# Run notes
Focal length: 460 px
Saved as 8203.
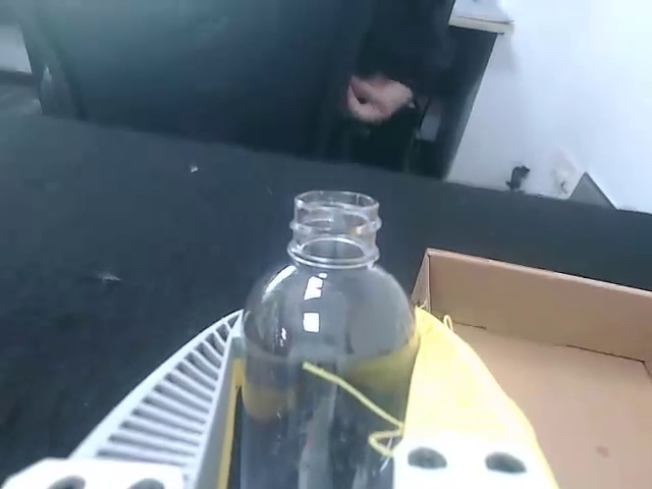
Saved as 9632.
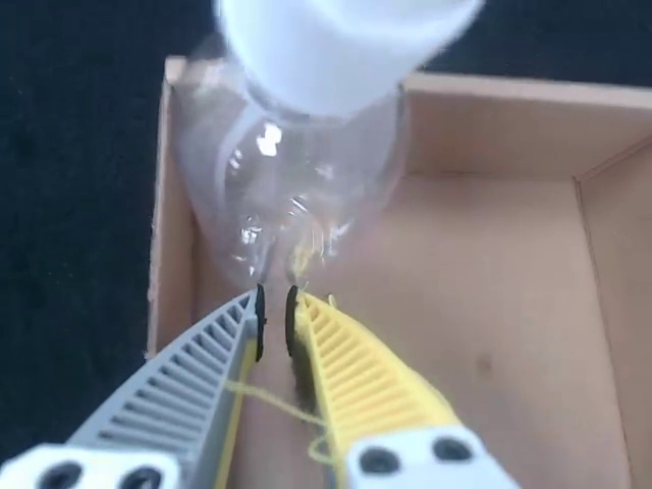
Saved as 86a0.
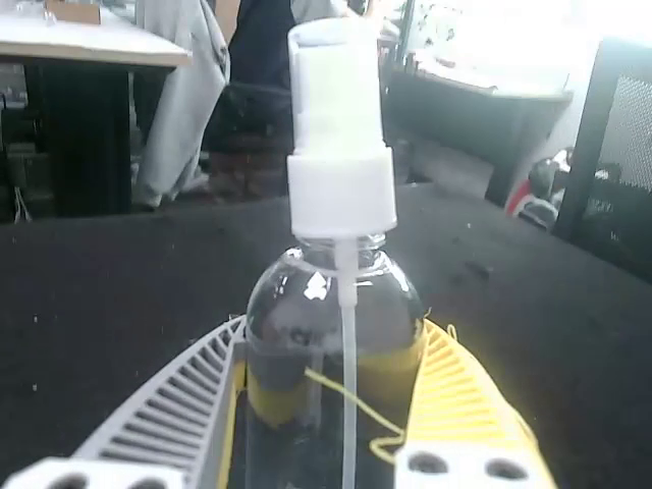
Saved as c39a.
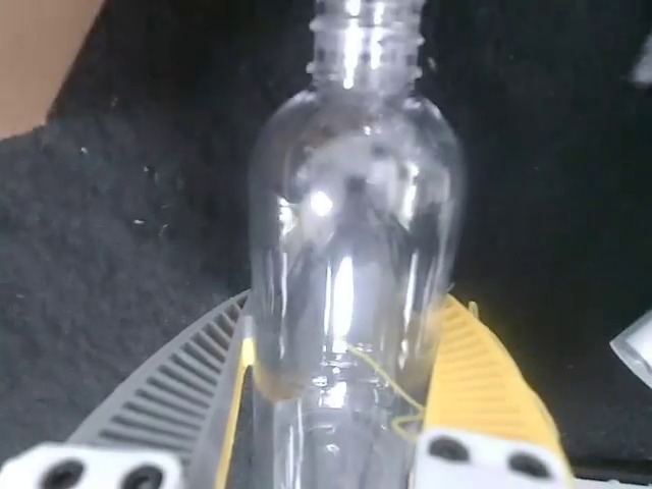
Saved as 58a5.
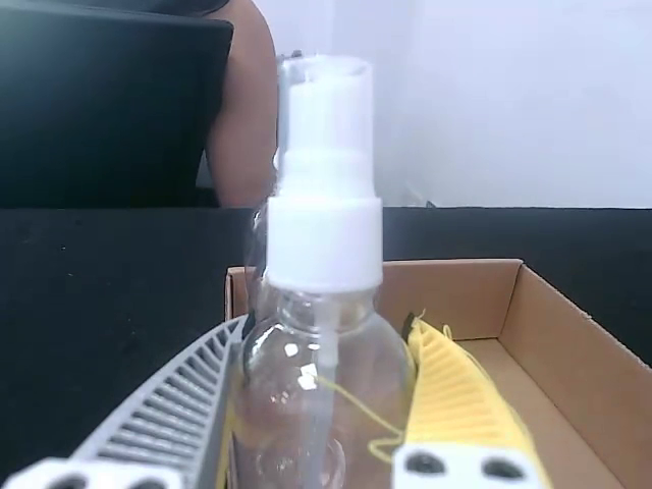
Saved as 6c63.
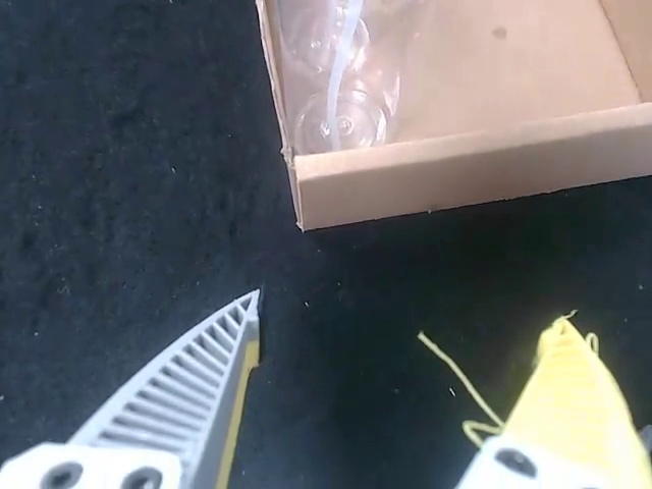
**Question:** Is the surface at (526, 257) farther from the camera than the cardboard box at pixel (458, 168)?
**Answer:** Yep

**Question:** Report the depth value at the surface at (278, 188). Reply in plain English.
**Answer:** 19.1 centimetres or so.

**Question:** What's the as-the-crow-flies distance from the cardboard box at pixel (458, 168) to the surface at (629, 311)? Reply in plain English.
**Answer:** Just about 8.9 centimetres.

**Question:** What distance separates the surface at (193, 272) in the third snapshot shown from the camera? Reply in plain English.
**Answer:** It's about 31.7 centimetres away.

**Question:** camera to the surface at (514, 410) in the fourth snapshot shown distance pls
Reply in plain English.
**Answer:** 8.8 centimetres from the camera.

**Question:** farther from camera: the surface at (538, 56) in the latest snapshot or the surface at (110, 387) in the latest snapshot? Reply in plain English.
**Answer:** It would be the surface at (538, 56) in the latest snapshot.

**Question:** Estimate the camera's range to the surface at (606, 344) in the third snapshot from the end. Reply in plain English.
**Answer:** Estimated at 13.0 centimetres.

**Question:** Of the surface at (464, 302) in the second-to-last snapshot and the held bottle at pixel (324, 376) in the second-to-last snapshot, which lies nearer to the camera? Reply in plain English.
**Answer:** That's the held bottle at pixel (324, 376) in the second-to-last snapshot.

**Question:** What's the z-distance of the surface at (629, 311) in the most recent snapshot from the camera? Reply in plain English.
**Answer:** Looks like 17.1 centimetres.

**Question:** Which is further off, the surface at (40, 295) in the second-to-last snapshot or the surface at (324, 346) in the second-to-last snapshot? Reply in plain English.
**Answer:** I'd go with the surface at (40, 295) in the second-to-last snapshot.

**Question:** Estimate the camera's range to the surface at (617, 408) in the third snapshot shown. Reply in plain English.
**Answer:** About 25.8 centimetres from the camera.

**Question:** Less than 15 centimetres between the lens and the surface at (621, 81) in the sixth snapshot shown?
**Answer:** Nope

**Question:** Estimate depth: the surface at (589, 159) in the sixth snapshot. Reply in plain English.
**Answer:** About 15.8 centimetres from the camera.

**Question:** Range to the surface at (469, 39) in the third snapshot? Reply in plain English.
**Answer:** Estimated at 246.0 centimetres.

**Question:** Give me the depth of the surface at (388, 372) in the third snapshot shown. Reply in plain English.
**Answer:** Estimated at 10.1 centimetres.

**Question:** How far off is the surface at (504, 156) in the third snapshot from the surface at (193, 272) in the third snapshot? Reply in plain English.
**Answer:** ~198.8 centimetres

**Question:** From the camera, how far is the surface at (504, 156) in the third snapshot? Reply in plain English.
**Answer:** Around 204.0 centimetres.

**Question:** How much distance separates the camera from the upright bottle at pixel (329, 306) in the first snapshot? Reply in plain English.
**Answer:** Maybe 9.9 centimetres.

